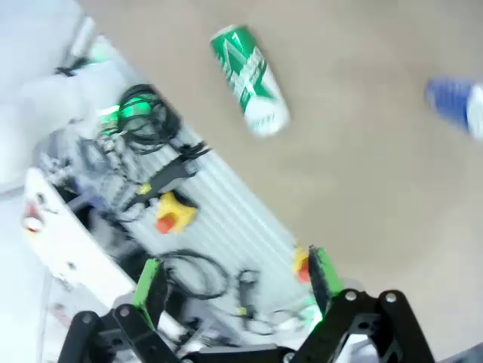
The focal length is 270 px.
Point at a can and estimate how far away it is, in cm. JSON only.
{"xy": [247, 71], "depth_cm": 28.0}
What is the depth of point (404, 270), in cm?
36.6
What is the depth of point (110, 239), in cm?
126.3
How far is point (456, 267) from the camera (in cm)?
32.6
